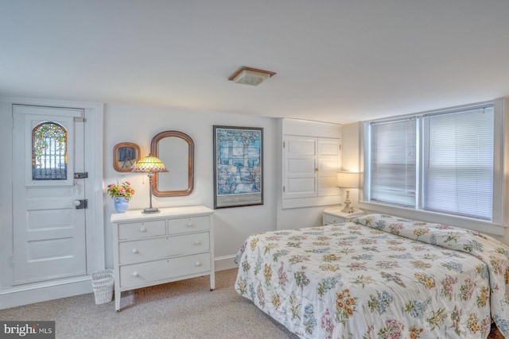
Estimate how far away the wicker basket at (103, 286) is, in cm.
279.3
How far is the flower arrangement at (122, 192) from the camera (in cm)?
302.1
